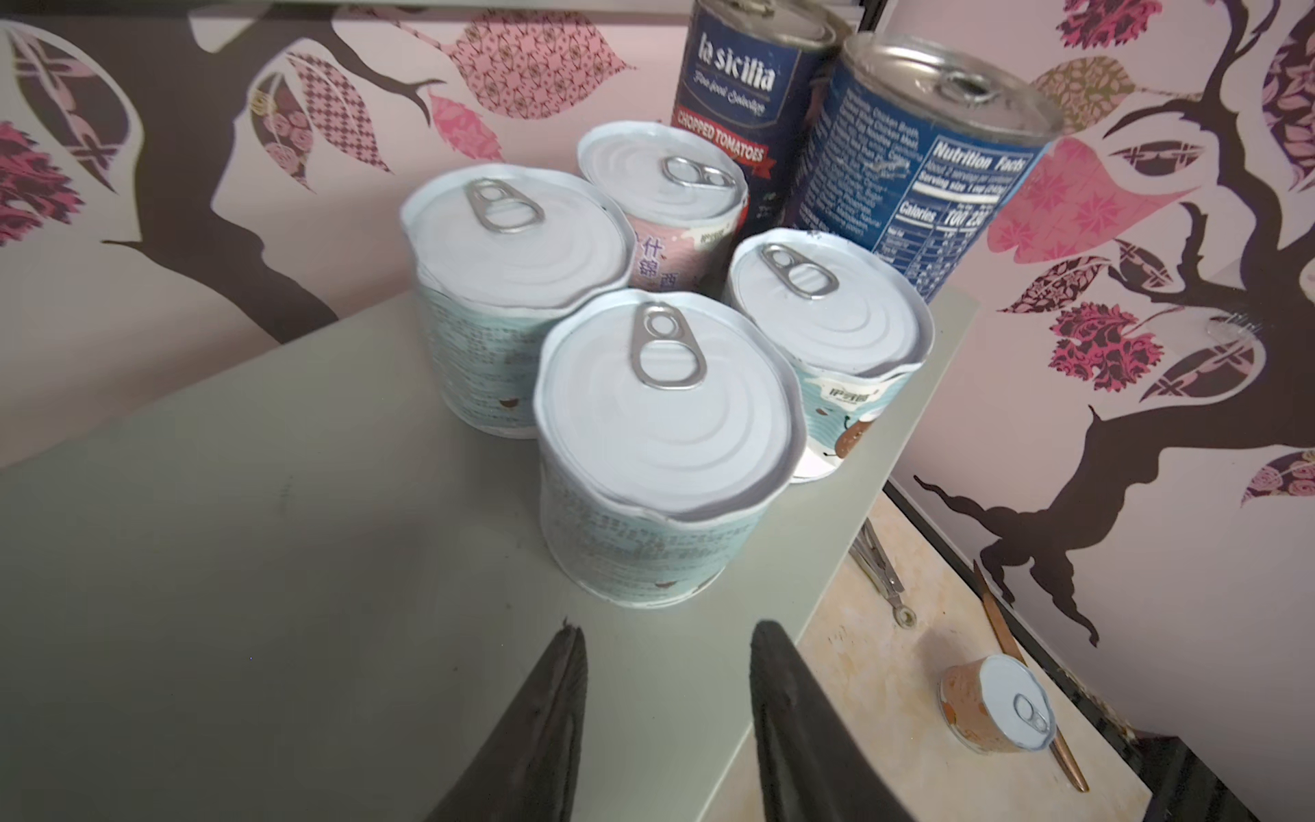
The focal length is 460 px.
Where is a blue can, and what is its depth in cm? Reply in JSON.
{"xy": [933, 132], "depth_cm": 15.6}
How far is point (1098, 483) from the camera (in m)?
0.496
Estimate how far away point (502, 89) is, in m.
0.394
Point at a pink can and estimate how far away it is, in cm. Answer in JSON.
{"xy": [678, 186], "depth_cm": 19.5}
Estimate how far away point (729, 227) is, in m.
0.193
